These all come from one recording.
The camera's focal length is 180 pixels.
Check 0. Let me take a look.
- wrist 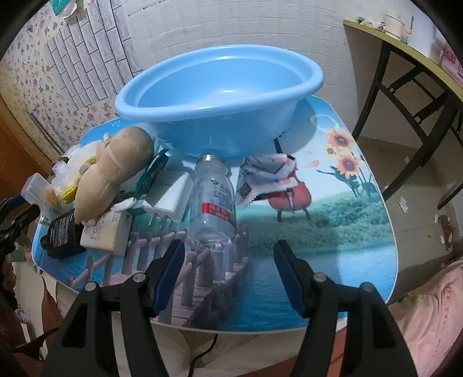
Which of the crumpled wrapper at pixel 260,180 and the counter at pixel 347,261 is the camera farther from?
the crumpled wrapper
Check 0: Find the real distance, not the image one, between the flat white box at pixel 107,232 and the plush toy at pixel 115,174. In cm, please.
6.0 centimeters
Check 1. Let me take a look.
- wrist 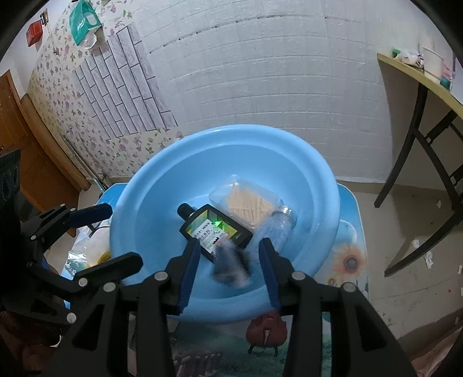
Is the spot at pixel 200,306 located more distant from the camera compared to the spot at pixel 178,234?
no
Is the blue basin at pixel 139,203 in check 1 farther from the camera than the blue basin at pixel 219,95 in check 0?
no
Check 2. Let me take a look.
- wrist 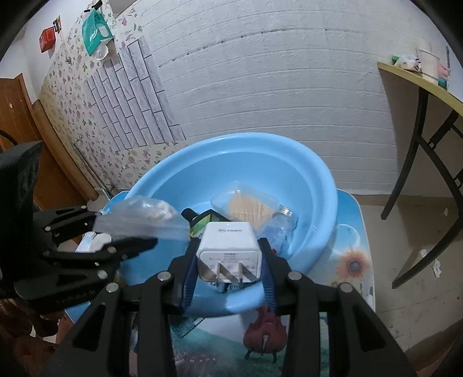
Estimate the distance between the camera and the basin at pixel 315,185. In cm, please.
16.7 centimeters
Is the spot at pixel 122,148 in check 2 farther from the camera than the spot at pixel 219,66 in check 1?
yes
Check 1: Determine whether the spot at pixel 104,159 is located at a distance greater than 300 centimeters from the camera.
no
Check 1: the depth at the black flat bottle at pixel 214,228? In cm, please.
22.6 centimeters
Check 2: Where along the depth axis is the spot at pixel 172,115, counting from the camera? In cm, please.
76.7 centimeters
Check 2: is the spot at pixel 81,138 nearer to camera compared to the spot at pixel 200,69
no
